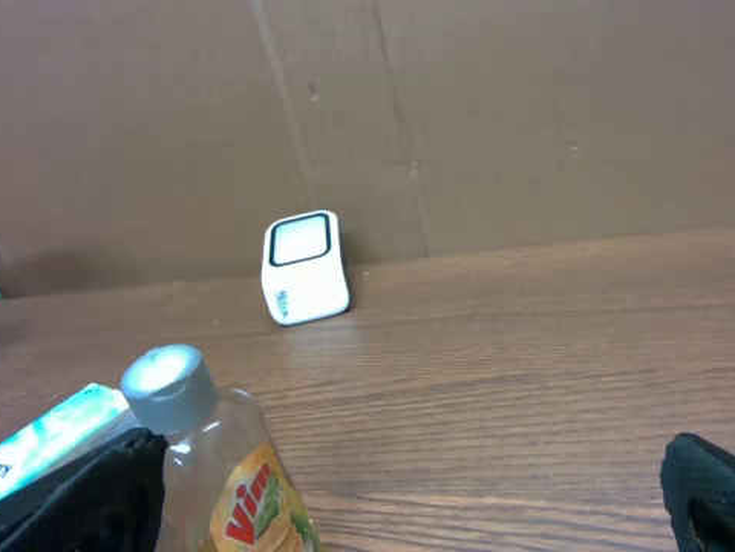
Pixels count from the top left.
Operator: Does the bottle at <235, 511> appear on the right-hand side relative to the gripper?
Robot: No.
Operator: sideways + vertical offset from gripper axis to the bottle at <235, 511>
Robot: 0.081 m left, 0.106 m down.
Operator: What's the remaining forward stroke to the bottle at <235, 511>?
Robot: 0.075 m.
